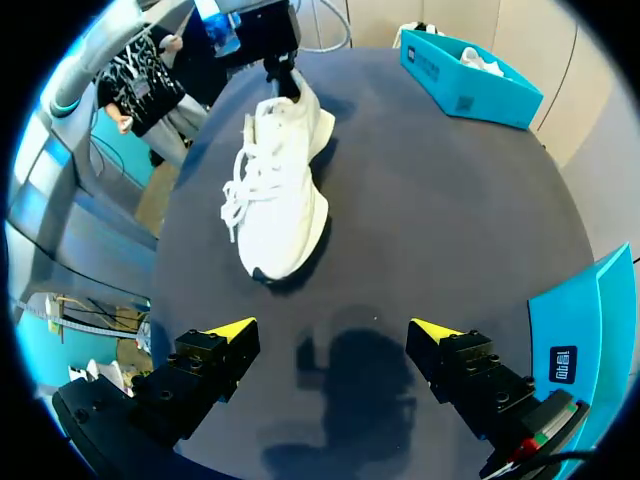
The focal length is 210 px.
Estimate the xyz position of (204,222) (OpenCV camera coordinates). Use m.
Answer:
(-0.228, -0.041, 0.319)

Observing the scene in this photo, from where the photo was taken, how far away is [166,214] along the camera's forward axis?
0.343 metres

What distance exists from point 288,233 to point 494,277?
28.0 cm

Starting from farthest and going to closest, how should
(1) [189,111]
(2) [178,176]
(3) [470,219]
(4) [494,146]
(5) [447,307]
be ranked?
1. (1) [189,111]
2. (2) [178,176]
3. (4) [494,146]
4. (3) [470,219]
5. (5) [447,307]

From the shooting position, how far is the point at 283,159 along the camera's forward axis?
0.222 meters

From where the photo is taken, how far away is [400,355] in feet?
0.711

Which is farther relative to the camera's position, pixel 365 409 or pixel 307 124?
pixel 307 124

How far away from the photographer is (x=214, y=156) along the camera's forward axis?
1.258 feet

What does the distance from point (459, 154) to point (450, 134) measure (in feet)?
0.195

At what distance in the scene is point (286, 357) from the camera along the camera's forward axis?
0.754 feet

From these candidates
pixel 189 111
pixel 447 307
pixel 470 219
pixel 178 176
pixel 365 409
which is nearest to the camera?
pixel 365 409

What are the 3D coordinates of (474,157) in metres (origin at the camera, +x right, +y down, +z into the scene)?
(0.267, -0.168, 0.310)

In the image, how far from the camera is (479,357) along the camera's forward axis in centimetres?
6.2

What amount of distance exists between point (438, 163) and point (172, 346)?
0.547 m

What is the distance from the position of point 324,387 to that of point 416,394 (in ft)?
0.373

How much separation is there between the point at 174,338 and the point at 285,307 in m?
0.215

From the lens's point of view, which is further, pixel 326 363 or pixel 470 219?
pixel 470 219

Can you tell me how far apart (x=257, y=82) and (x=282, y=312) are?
721 mm

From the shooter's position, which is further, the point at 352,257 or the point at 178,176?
the point at 178,176

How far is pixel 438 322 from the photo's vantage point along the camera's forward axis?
0.737 feet

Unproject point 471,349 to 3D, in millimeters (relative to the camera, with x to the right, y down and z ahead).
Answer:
(59, 44, 68)

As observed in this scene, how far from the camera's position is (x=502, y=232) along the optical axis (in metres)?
0.253

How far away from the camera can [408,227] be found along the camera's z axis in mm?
274
